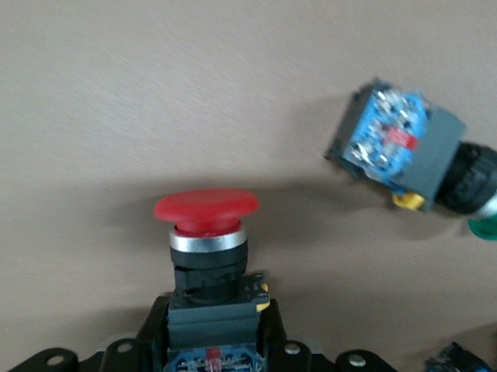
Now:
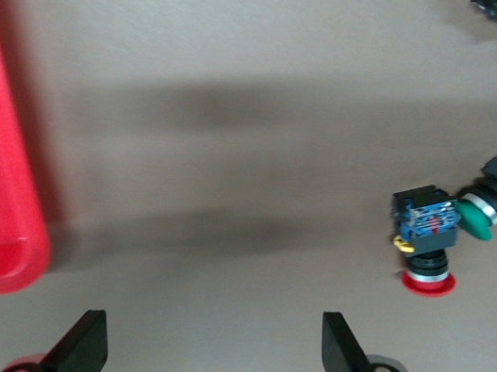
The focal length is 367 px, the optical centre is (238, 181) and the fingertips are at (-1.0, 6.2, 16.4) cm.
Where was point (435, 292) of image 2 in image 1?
out of view
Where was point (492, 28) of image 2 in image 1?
[364, 192]
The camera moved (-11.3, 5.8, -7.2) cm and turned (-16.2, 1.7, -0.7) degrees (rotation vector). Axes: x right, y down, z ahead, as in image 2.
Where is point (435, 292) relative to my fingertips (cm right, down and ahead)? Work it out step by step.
Match in image 1: out of view, so can't triangulate
Depth by eye ≈ 27.0 cm
Right of the camera ≈ 14.6 cm
Down from the camera ≈ 8.3 cm
Offset = (right, down, depth) - fingertips = (14.6, 8.3, 27.0) - (-1.0, 6.2, 16.4) = (15.6, 2.1, 10.6) cm
Between the fingers? no
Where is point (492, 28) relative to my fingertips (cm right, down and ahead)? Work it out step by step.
Match in image 1: (364, 192)
Lens distortion: small
Without the rotation = (364, 192) rotated by (16.2, -1.7, 0.7) degrees = (356, 88)
Disparity in x = 356 - 492 = -136 px
Pixels from centre = 356 - 238 = 118 px
Depth = (focal length × move right - pixels from centre × move ahead) / disparity = (367 × (-11.3) - 118 × (-7.2)) / (-136) = (-4147.1 - (-849.6)) / (-136) = -3297.5 / (-136) = 24.2 cm
Right of the camera ≈ 16.9 cm
Down from the camera ≈ -10.2 cm
Offset = (right, down, depth) - fingertips = (16.9, -10.2, 24.2) - (-1.0, 6.2, 16.4) = (17.9, -16.4, 7.8) cm
Between the fingers? no
